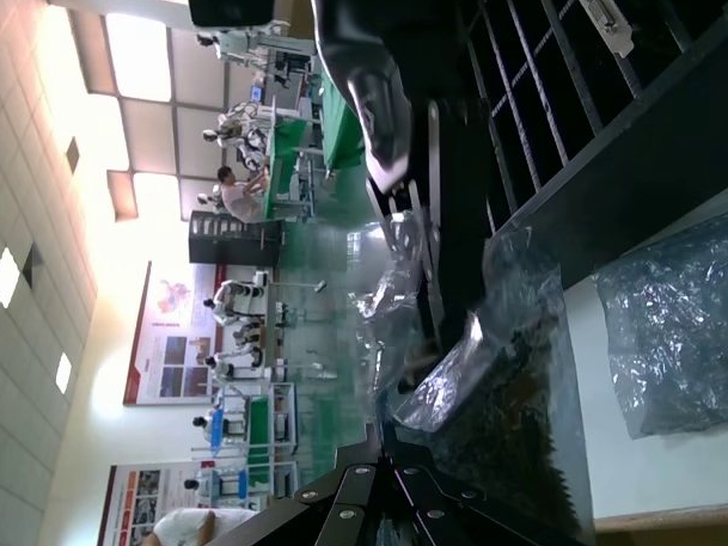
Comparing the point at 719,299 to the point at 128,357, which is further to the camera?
the point at 128,357

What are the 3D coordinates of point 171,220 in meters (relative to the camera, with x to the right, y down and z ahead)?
(-3.409, -0.934, 8.266)

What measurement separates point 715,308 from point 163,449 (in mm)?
7600

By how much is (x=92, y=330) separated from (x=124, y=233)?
5.776 ft

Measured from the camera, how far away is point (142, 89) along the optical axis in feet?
22.244

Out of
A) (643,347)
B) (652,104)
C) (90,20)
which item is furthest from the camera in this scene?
(90,20)

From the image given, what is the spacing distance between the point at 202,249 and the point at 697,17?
8024 mm

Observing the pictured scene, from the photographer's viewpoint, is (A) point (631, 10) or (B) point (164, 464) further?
(B) point (164, 464)

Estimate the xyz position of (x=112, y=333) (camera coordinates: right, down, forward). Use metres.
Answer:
(-3.989, 0.967, 7.404)

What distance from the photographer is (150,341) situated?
7462mm

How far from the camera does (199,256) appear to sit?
310.31 inches

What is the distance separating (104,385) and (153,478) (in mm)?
1596

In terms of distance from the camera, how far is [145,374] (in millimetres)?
7210

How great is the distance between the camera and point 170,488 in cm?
647.5

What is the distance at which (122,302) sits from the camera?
7661 millimetres

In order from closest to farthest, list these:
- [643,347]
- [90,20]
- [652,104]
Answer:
[652,104]
[643,347]
[90,20]

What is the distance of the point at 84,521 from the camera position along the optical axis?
6.120 meters

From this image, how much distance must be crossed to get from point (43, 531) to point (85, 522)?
456 mm

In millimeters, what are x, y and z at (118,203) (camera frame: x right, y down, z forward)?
(-4214, -1194, 7991)

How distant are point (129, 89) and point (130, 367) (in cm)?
417.6

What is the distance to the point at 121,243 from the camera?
26.240 feet

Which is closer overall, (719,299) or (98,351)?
(719,299)

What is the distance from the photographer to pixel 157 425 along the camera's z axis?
22.774 feet
